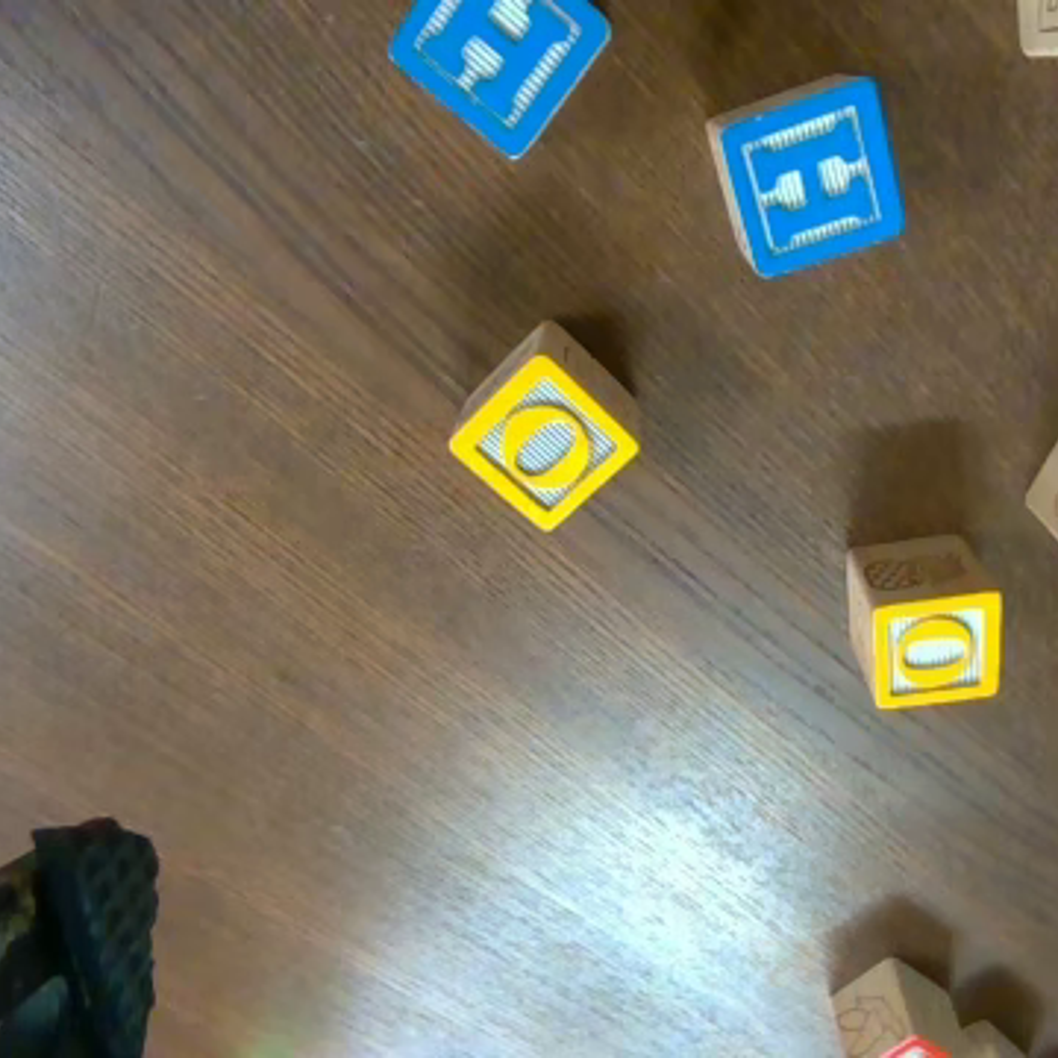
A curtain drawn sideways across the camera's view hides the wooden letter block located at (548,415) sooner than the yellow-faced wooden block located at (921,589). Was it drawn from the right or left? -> Left
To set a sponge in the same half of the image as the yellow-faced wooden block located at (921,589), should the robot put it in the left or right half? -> Right
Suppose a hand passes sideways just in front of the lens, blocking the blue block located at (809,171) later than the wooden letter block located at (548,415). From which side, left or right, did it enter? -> Left
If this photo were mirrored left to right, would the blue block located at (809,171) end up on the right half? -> No
